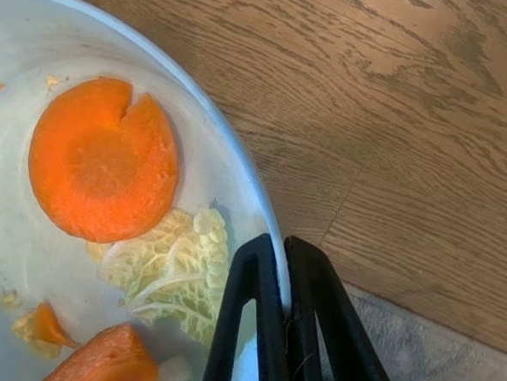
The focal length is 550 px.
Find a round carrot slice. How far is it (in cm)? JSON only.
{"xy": [103, 158], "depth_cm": 13.6}
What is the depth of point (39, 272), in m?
0.158
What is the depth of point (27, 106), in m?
0.143
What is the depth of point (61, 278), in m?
0.157
